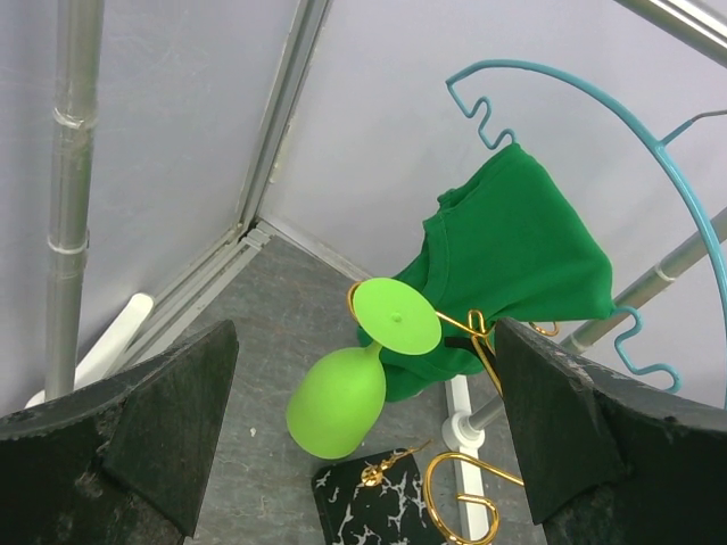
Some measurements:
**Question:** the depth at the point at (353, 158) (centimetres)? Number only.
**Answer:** 68.5

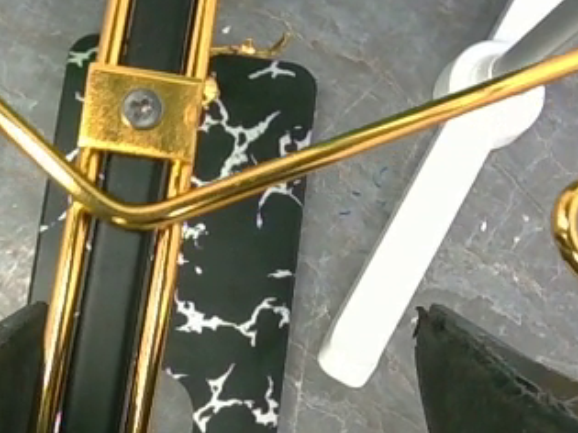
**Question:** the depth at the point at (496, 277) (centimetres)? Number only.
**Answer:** 42.6

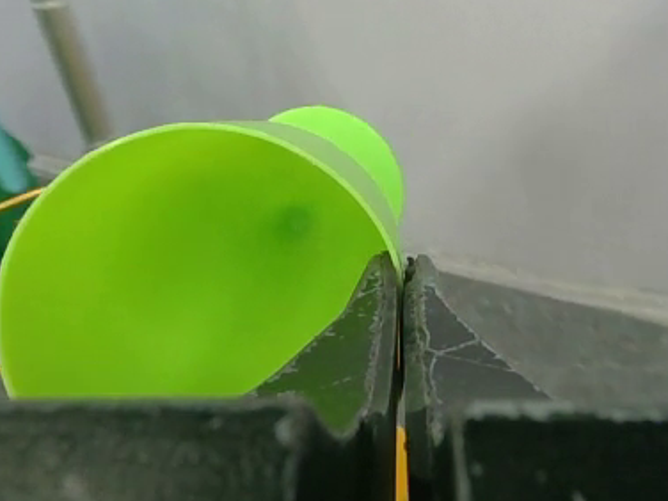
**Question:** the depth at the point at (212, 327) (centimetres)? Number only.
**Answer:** 17.0

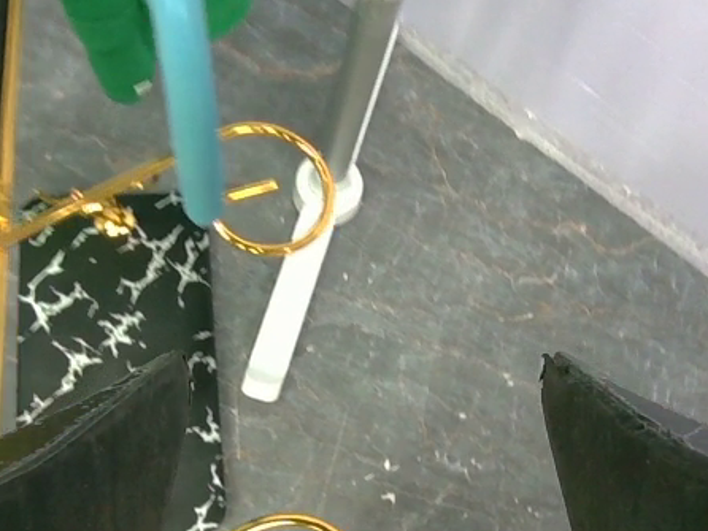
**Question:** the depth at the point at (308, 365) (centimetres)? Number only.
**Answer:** 50.0

